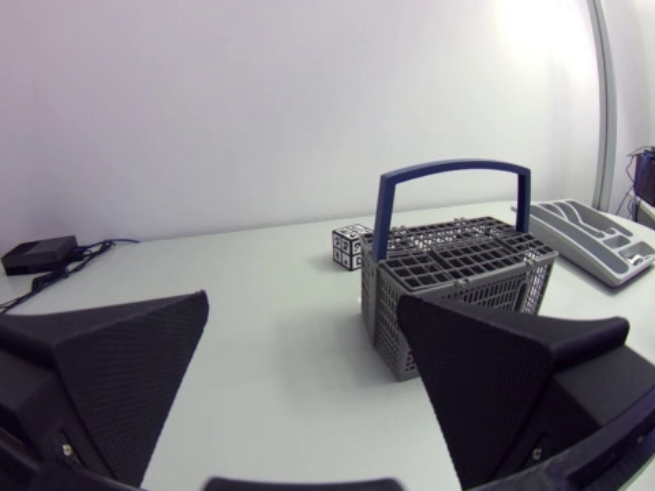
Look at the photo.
closest to lens, the basket located at (459, 285) or the cube located at (348, 248): the basket
greater camera distance (the point at (547, 295), the point at (221, 190)): the point at (221, 190)
the point at (343, 75) camera range: 27 in
the point at (445, 120) camera depth: 31 in
nearer item, the point at (515, 237) vs the point at (64, 199): the point at (515, 237)
the point at (337, 443) observed depth: 9 in
straight-line distance the cube located at (348, 248) to the basket located at (459, 285): 11 in
